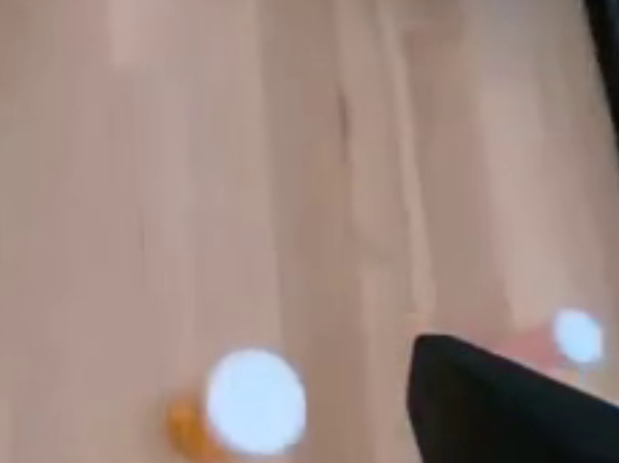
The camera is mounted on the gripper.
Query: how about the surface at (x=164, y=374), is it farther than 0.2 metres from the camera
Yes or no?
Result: yes
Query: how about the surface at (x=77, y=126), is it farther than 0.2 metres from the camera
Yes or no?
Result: yes
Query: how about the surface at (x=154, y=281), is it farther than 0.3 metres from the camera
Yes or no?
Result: yes
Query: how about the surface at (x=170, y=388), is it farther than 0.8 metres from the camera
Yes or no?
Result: no
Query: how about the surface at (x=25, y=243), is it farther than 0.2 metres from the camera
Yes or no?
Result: yes
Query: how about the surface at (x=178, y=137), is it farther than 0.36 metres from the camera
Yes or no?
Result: yes
